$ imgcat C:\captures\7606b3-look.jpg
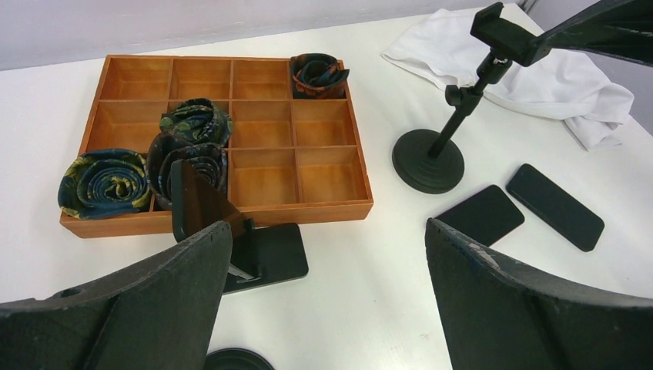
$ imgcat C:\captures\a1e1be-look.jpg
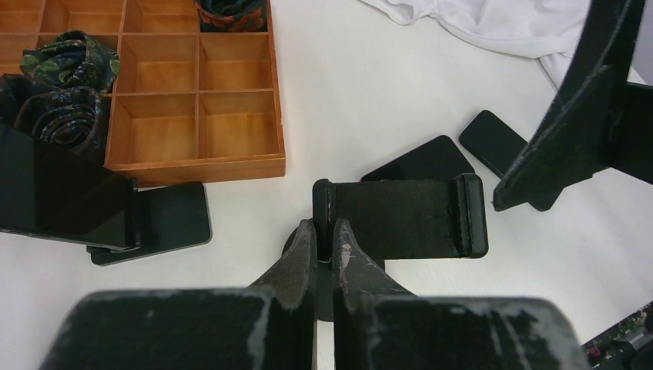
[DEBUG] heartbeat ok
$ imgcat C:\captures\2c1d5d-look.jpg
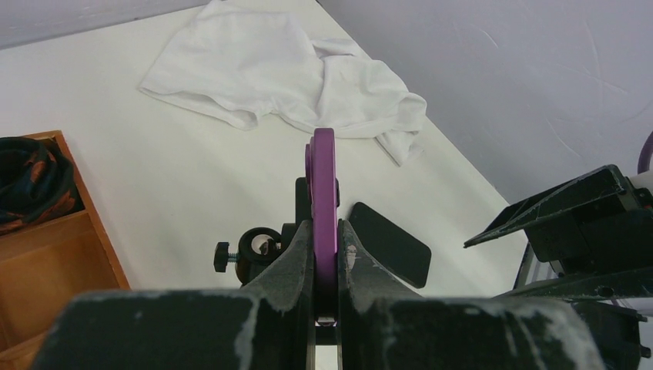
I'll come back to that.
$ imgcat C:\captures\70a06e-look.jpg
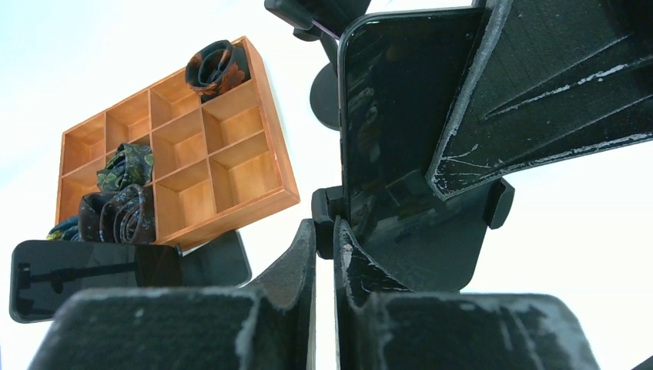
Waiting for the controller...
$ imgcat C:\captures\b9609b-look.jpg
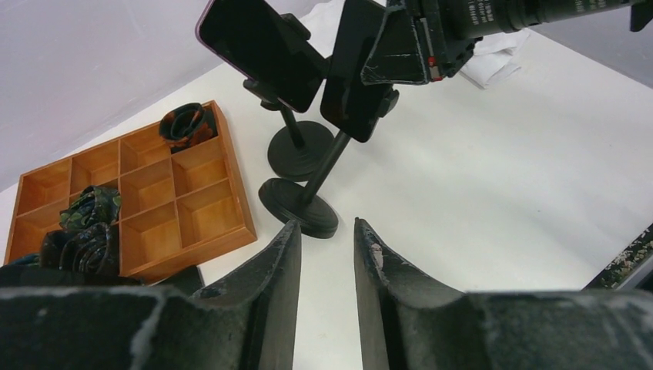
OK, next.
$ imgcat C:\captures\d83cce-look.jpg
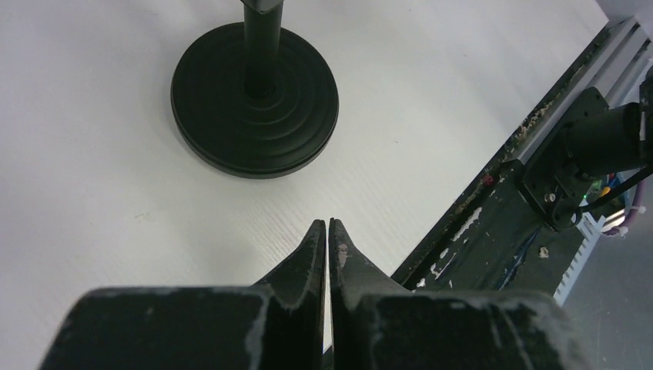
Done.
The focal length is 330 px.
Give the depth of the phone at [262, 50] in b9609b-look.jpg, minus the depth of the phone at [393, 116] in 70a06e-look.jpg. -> 21.0 centimeters
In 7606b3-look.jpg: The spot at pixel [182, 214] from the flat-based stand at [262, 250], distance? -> ~18.2 centimeters
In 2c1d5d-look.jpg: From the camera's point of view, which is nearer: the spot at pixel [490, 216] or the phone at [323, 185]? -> the phone at [323, 185]
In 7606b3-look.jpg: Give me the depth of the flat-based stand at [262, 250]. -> ~40.2 centimeters
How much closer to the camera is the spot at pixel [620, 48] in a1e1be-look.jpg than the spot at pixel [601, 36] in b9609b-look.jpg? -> 41.6 centimeters
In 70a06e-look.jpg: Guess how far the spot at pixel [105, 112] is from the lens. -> ~51.8 centimeters
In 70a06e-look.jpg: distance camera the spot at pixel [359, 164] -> ~13.3 centimeters
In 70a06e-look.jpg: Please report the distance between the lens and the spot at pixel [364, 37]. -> ~10.4 centimeters
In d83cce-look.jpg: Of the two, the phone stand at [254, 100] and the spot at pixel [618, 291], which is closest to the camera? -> the phone stand at [254, 100]
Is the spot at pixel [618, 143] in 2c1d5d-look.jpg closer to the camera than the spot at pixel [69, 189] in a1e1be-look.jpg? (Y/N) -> N
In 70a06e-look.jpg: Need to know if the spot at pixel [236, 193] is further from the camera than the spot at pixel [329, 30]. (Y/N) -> Y
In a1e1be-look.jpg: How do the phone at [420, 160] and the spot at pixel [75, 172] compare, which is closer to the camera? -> the spot at pixel [75, 172]
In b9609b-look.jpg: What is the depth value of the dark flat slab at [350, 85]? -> ~34.0 centimeters
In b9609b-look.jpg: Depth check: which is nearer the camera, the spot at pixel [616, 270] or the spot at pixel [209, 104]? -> the spot at pixel [616, 270]
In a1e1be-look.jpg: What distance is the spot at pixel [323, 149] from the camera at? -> ~41.2 centimeters
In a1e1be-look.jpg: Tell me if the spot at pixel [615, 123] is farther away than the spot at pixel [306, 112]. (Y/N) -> N
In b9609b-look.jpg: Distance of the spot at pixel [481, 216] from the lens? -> ~44.4 centimeters
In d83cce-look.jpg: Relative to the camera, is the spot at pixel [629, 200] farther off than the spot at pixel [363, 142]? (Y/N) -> Y
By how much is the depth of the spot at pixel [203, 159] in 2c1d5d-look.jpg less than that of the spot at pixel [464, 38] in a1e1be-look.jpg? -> 9.6 centimeters
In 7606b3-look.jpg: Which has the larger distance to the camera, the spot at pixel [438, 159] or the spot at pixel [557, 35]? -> the spot at pixel [438, 159]
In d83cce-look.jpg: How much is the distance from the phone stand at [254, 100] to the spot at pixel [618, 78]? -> ~49.9 centimeters
